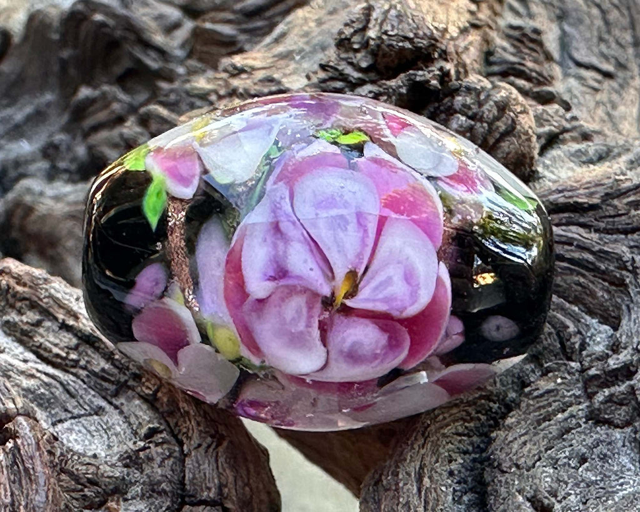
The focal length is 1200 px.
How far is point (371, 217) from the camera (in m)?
0.060
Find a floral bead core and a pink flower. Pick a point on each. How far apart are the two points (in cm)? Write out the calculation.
Floral bead core: at (317, 260), depth ≈ 6.0 cm
Pink flower: at (339, 267), depth ≈ 6.0 cm
Difference across the image ≈ 0.1 cm
Depth difference = 6.0 - 6.0 = 0.0 cm
Distance = √(difference across the image² + depth difference²) = √(0.1² + 0.0²) = 0.1 cm
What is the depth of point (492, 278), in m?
0.062
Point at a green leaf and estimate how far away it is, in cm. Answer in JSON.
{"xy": [155, 200], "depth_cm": 6.3}
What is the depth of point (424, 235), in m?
0.061
